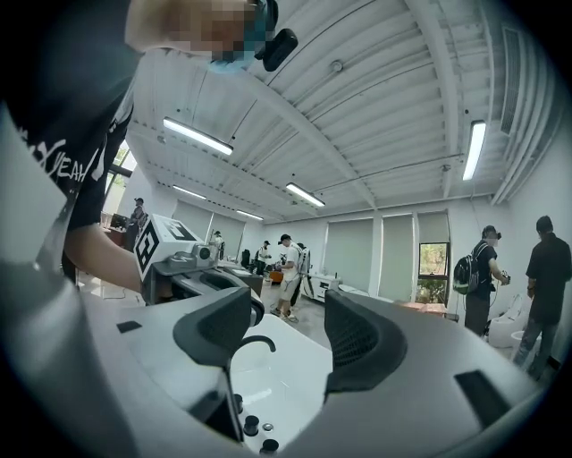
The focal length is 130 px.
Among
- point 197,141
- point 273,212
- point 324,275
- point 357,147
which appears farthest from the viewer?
point 273,212

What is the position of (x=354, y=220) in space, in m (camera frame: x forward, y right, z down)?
(3.901, 2.059, -0.195)

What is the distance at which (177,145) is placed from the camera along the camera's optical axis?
2167 mm

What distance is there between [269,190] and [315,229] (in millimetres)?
2138

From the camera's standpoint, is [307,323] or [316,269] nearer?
[307,323]

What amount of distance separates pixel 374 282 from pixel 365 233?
54.23 inches

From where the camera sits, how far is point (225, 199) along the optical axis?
4752 mm

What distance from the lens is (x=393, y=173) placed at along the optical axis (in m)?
2.162

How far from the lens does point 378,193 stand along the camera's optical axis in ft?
9.722

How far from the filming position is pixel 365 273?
326.8 centimetres

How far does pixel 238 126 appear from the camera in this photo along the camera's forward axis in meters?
1.835

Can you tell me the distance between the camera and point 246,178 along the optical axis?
321.0 centimetres

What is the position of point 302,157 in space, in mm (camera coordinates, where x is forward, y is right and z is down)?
(2401, 289, -1313)

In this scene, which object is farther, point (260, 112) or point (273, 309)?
point (273, 309)

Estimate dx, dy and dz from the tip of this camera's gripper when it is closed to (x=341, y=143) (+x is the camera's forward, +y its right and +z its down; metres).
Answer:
(1.771, 0.878, -1.385)

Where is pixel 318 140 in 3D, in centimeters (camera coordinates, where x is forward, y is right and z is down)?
(174.2, 45.3, -124.6)

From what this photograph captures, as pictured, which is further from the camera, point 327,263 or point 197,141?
point 327,263

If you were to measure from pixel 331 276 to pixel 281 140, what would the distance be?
3651 millimetres

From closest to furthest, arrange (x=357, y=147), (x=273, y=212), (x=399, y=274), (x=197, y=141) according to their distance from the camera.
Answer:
1. (x=357, y=147)
2. (x=197, y=141)
3. (x=399, y=274)
4. (x=273, y=212)

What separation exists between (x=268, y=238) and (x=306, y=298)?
2.923m

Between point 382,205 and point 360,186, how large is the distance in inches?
42.97

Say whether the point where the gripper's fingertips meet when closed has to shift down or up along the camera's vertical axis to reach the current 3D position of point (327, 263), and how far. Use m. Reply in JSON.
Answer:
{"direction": "down", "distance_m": 1.129}

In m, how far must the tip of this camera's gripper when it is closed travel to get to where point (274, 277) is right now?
4.958

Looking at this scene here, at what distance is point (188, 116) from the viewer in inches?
62.78

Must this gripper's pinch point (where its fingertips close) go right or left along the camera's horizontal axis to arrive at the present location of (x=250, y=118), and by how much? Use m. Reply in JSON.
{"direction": "left", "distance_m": 0.542}

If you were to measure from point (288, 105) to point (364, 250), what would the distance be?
372.1cm

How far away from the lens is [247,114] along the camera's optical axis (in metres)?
1.600
